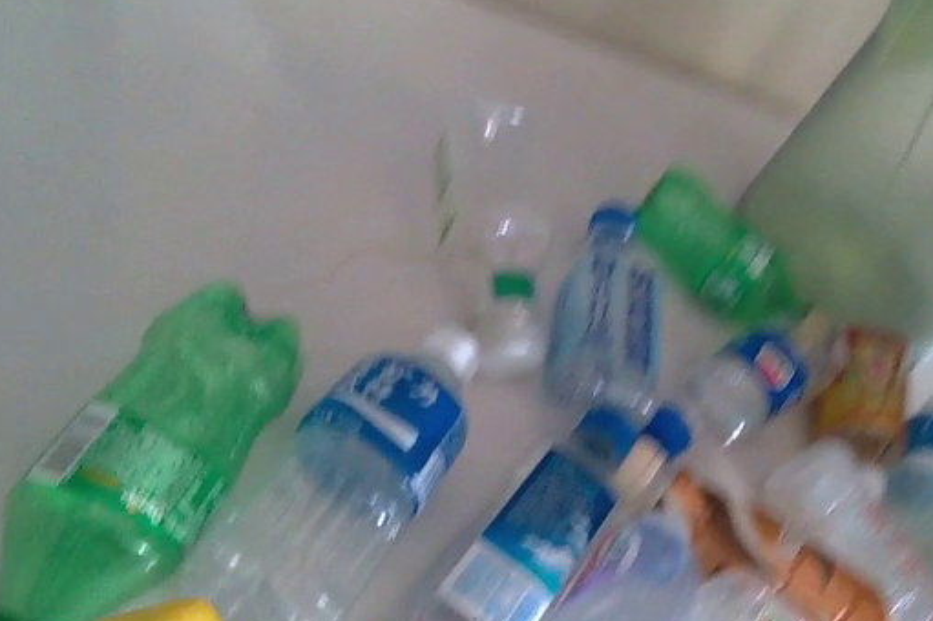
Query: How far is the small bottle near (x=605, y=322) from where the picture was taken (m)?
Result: 0.389
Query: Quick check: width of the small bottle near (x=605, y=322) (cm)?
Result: 5.9
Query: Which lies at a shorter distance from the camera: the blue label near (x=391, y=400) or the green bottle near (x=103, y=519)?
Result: green bottle
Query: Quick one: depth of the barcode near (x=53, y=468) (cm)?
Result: 23.8
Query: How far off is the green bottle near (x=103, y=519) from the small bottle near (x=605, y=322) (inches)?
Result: 9.6
